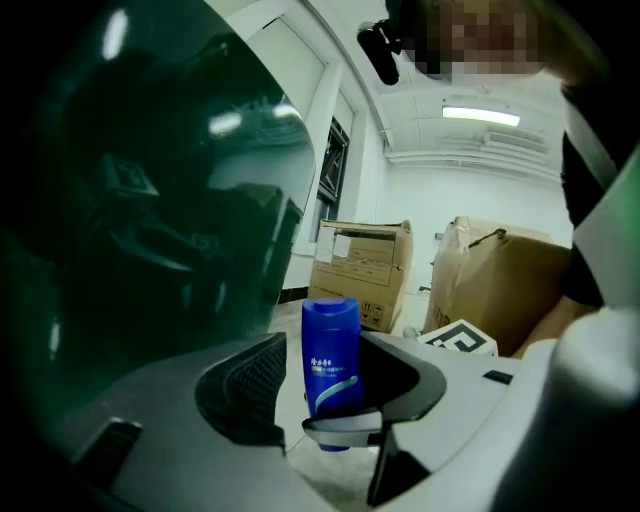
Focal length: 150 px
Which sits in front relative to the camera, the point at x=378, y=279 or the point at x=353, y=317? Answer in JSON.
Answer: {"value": "point at x=353, y=317"}
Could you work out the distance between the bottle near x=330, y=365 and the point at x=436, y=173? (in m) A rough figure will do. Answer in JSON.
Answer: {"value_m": 3.78}
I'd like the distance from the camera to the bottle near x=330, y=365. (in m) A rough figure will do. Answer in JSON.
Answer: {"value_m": 0.11}
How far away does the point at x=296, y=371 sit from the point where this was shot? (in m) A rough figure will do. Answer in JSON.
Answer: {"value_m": 0.41}
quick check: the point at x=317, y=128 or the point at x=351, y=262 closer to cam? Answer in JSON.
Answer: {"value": "point at x=351, y=262"}
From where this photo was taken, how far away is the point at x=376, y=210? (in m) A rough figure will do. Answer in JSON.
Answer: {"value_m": 2.41}
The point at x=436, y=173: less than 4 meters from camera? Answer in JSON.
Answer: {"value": true}
